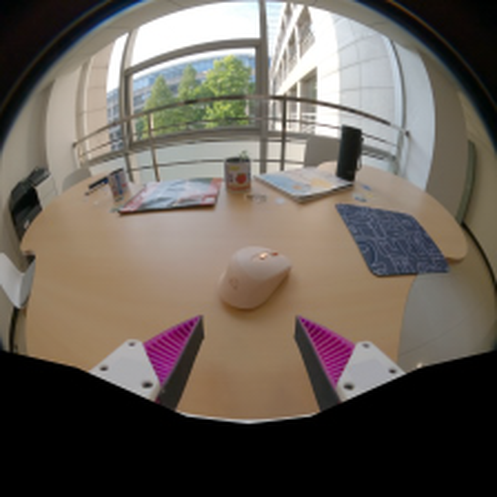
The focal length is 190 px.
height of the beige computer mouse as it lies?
Approx. 3.9 centimeters.
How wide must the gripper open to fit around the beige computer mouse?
Approx. 6.8 centimeters.
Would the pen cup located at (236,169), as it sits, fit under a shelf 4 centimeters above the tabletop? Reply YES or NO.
NO.
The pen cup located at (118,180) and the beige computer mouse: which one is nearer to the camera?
The beige computer mouse.
